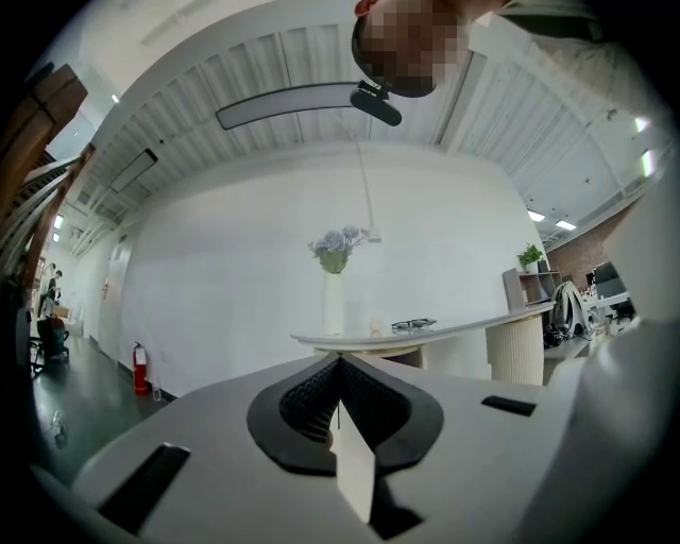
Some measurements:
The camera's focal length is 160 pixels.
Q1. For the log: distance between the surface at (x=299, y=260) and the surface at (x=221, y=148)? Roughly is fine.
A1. They're about 74 inches apart.

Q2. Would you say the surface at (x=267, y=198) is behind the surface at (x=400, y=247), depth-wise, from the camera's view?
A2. Yes

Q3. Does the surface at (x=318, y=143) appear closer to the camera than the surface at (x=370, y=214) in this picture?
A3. No

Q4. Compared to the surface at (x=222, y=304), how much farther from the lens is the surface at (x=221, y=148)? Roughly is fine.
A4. 17 inches more distance.

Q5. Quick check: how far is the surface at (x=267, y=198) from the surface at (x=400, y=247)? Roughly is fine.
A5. I'd say 43 inches.

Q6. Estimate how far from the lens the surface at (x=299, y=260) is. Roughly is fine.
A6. About 40 inches from the camera.

